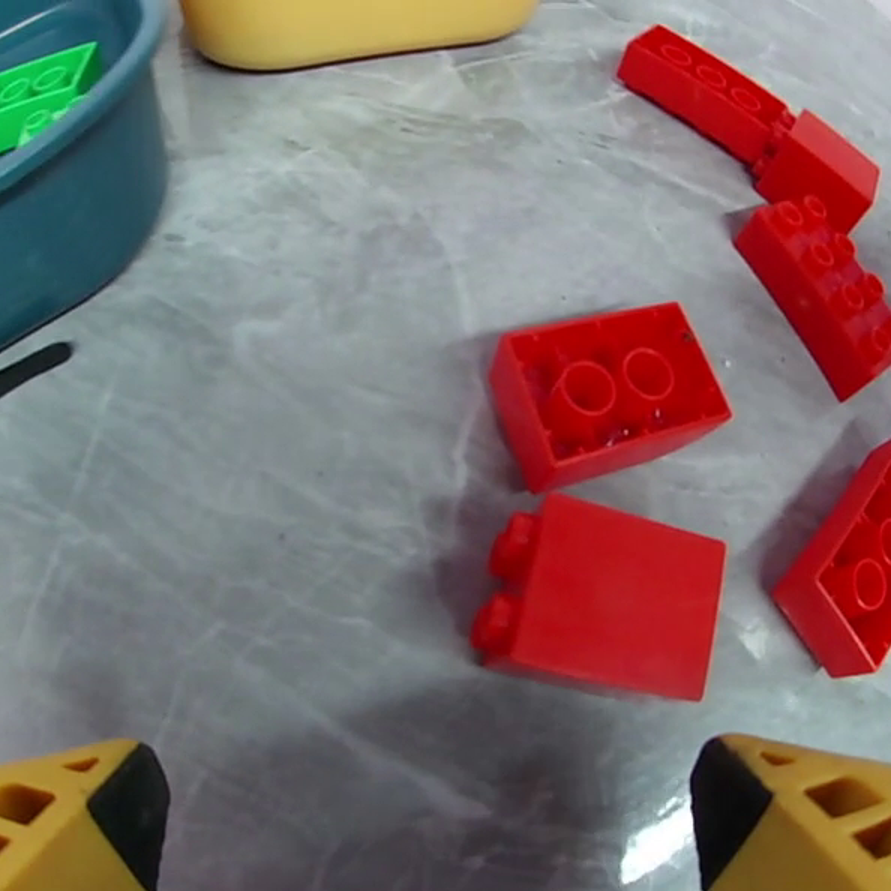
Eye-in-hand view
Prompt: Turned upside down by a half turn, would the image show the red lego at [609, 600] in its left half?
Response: yes

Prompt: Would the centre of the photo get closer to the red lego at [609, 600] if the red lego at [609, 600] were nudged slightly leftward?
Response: yes

